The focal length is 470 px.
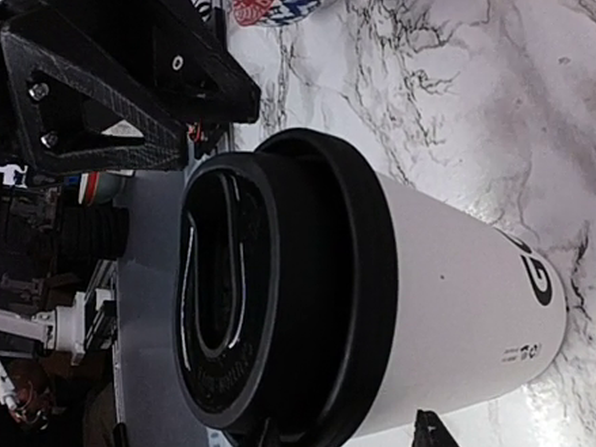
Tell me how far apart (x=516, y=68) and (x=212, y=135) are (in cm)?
33.8

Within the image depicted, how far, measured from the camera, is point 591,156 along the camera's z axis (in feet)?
0.50

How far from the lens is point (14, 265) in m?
2.84

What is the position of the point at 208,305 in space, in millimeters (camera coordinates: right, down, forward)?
(-24, 21, 121)

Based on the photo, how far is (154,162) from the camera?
0.15 meters

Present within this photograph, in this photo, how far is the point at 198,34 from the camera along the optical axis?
158 mm

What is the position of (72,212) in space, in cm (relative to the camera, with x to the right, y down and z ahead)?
(-39.5, -1.5, 75.7)

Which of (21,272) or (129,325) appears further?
(21,272)

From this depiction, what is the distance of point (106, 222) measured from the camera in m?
0.77

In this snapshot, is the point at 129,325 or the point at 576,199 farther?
the point at 129,325

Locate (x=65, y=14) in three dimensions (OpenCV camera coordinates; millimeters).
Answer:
(-89, -76, 149)

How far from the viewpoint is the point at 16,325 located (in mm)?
980

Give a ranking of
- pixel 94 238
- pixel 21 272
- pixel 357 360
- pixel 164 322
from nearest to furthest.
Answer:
pixel 357 360
pixel 164 322
pixel 94 238
pixel 21 272

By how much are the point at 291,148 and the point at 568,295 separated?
120 millimetres

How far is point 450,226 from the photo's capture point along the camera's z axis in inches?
4.63

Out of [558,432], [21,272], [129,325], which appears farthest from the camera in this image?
[21,272]

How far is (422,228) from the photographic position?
0.353 ft

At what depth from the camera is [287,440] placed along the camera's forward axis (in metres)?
0.10

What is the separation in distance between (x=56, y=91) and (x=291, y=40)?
0.26m

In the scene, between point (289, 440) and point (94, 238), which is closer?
point (289, 440)

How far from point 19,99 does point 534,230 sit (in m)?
0.20

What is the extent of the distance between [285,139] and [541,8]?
0.15 metres

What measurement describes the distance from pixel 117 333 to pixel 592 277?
2.534ft
